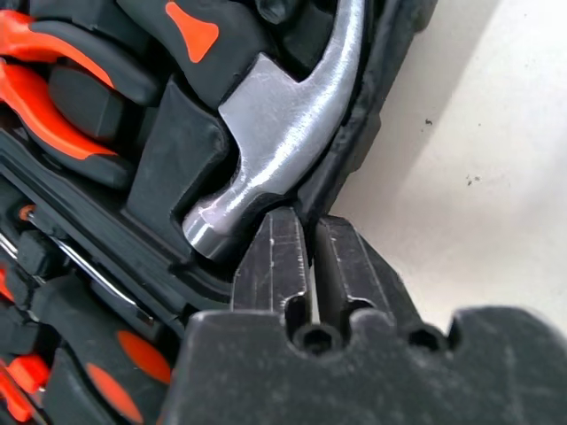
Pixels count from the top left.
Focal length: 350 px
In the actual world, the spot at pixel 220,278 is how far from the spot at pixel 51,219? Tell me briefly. About 7.8 centimeters apart.
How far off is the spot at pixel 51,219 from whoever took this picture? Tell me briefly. Close to 13.7 centimeters.
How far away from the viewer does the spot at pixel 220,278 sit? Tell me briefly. 11.4 centimeters from the camera.
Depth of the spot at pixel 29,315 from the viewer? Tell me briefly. About 16.6 centimeters from the camera.
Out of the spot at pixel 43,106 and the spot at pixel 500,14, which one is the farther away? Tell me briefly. My answer is the spot at pixel 43,106.
